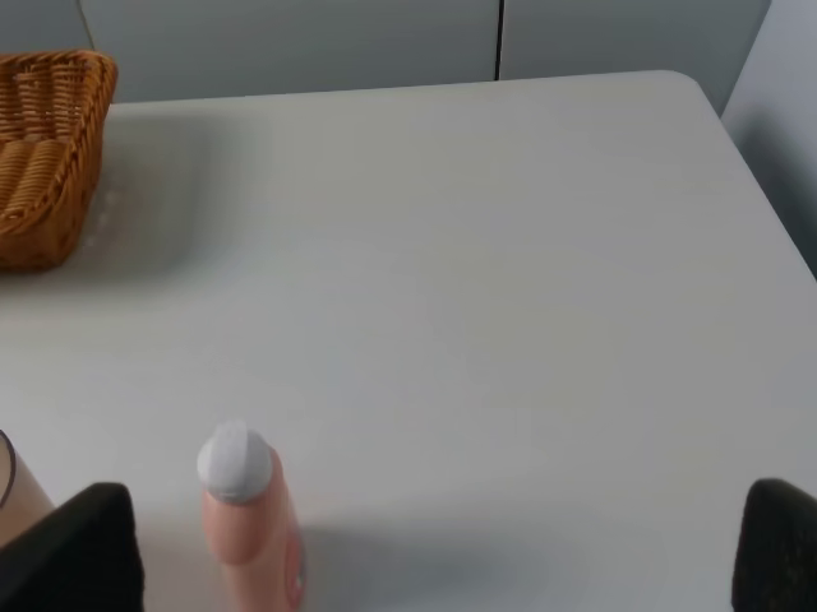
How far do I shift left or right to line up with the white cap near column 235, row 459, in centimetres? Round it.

Left: 7 cm.

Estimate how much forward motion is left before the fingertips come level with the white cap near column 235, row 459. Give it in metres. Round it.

0.16 m.

